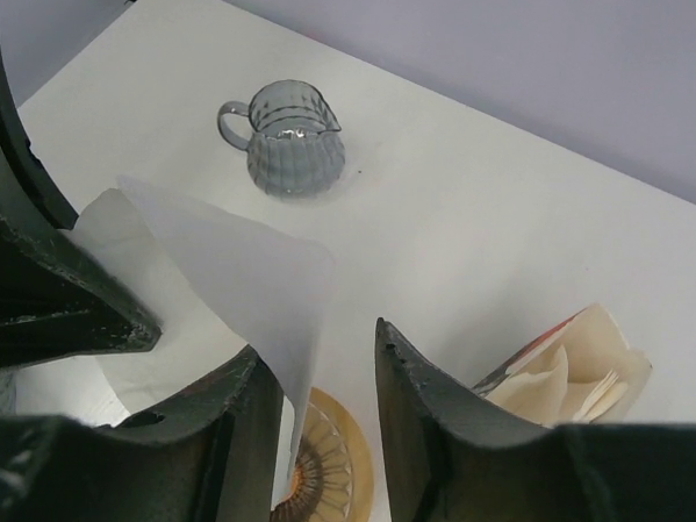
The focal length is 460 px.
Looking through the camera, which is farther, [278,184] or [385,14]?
[385,14]

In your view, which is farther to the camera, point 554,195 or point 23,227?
point 554,195

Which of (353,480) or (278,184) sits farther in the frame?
(278,184)

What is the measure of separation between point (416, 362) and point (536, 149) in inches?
19.67

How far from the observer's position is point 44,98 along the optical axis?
58.0 cm

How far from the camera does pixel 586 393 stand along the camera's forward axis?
1.039ft

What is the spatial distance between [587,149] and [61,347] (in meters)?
0.555

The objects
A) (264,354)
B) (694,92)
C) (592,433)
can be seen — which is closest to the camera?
(592,433)

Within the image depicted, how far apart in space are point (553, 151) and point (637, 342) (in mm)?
230

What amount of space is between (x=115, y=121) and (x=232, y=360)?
1.842ft

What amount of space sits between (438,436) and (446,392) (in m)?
0.025

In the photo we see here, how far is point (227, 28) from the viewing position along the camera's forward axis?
62.5 centimetres

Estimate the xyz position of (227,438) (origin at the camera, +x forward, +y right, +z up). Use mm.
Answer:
(68, -18, -27)

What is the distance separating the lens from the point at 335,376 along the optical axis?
0.431 meters

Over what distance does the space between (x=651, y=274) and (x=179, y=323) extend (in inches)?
18.89

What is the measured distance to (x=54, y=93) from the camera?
1.909 ft

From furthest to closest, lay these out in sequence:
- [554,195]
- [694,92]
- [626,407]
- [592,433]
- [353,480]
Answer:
1. [554,195]
2. [694,92]
3. [626,407]
4. [353,480]
5. [592,433]

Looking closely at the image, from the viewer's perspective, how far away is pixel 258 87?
1.903 ft

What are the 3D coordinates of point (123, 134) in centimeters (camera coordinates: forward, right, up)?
(55.3, -27.4, 15.5)

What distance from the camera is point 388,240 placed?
0.489m

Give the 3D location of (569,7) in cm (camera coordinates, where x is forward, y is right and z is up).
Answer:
(41.6, 20.1, 23.0)

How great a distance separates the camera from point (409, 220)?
0.498 m

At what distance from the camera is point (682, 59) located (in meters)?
0.401
